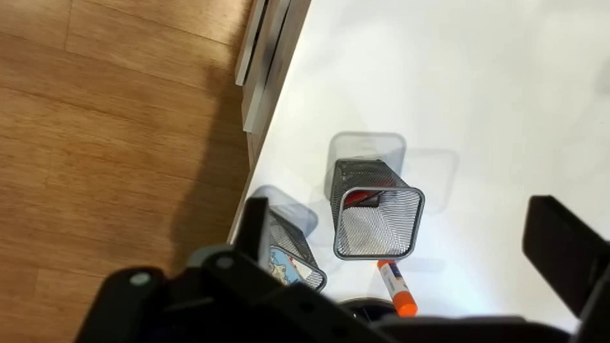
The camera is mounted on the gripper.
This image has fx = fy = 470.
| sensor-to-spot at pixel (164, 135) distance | 130.8cm. |
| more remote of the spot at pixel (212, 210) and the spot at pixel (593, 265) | The spot at pixel (212, 210). |
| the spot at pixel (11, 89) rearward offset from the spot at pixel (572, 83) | 56.6cm. |
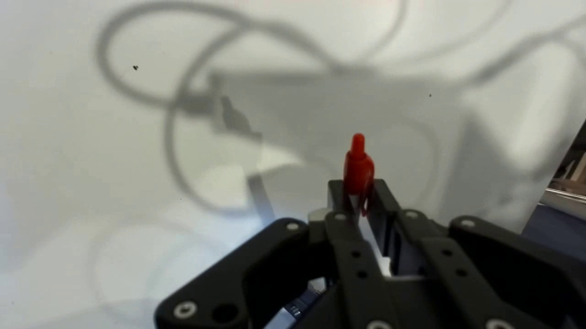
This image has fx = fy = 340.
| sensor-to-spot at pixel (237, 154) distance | 25.6cm. |
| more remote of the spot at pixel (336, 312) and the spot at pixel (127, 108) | The spot at pixel (127, 108). |
